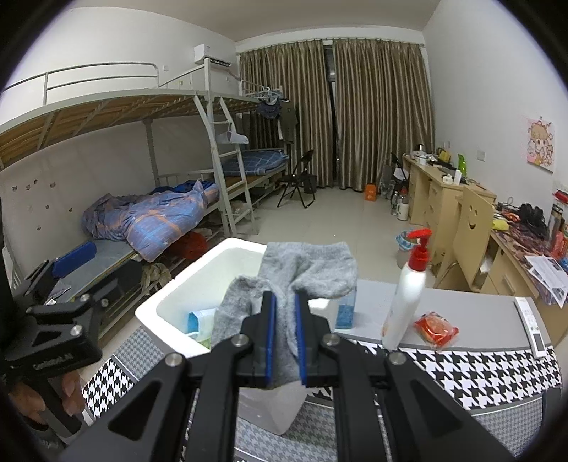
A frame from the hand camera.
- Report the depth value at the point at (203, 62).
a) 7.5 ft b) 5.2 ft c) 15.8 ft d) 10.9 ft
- a
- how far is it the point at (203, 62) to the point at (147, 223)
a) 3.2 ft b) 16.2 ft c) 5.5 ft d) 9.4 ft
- d
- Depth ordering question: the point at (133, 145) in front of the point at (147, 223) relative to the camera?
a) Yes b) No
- b
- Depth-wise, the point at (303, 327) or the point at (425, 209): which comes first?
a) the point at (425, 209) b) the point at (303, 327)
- b
